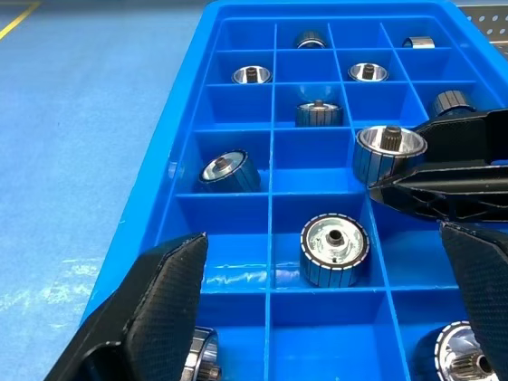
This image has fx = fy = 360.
I'm about to grab the shiny metal roller at column 385, row 149. How wide is it? Use millimetres.
37 millimeters
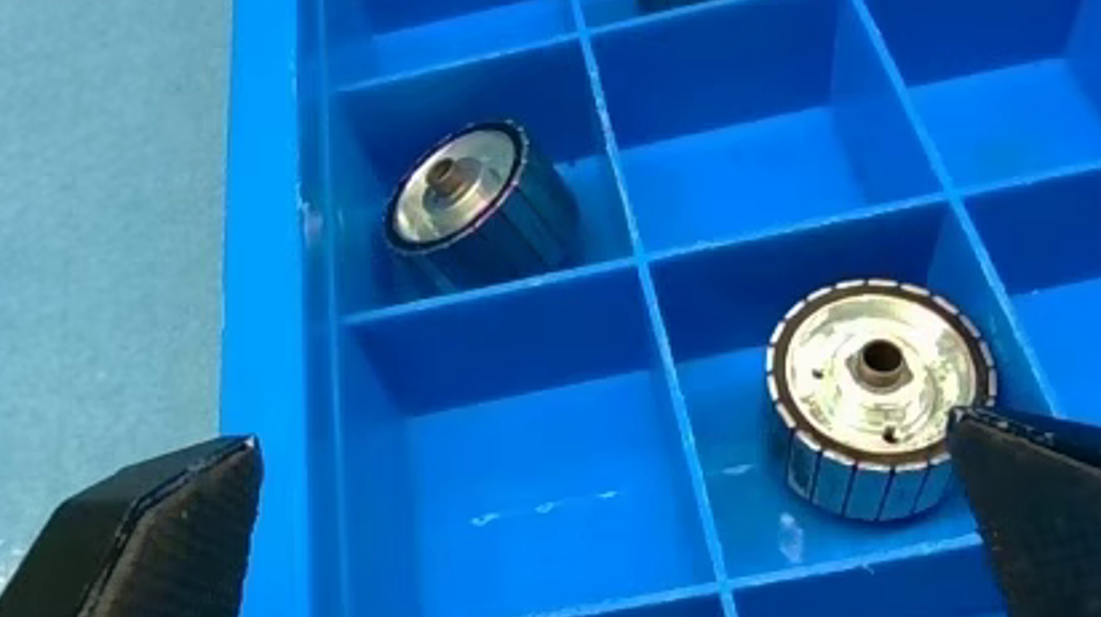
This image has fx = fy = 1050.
I'm about to grab the small shiny ribbed steel roller at column 877, row 359. How wide is it? Use millimetres.
34 millimeters
